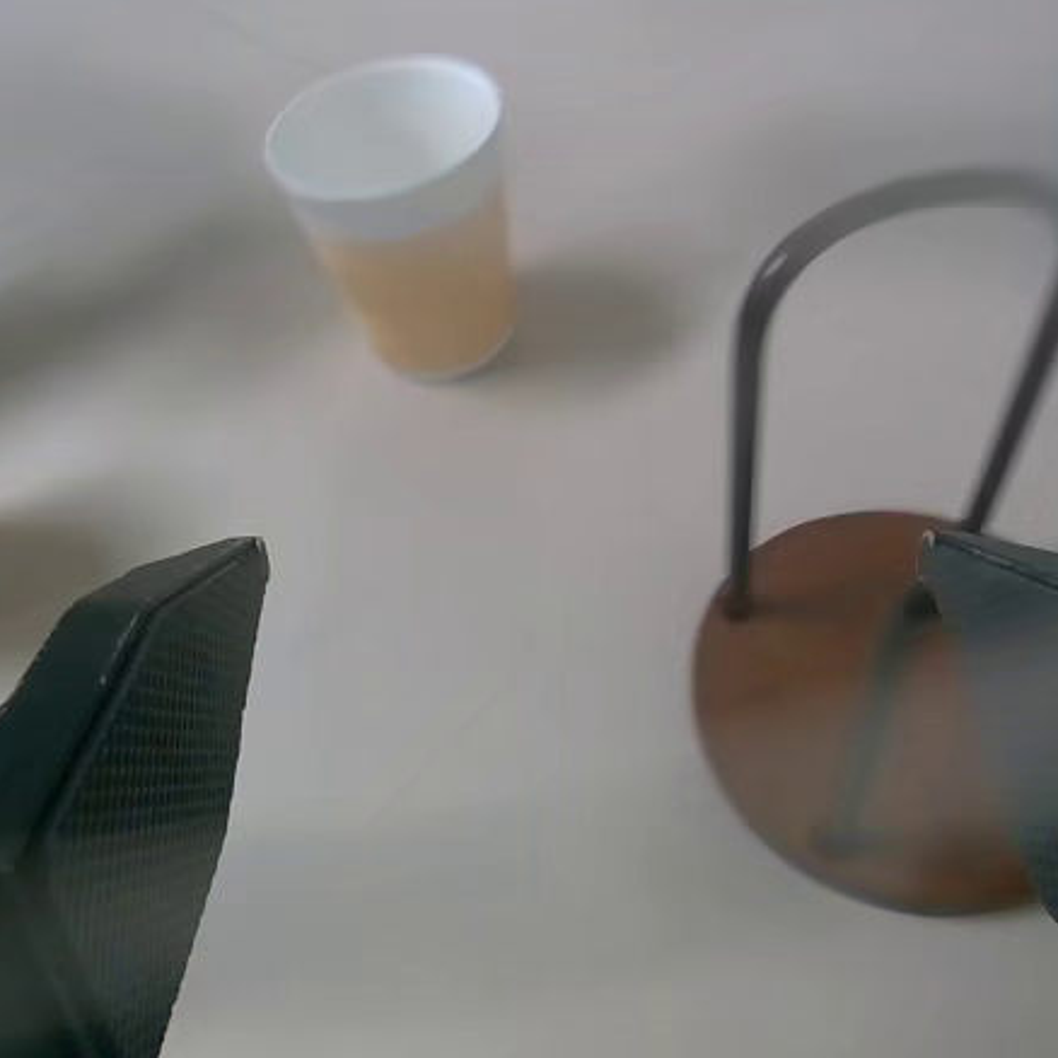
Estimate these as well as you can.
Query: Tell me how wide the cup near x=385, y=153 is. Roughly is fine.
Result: 61 millimetres
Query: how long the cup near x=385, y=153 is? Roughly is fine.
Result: 101 millimetres
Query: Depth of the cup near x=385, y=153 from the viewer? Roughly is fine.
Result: 308 millimetres
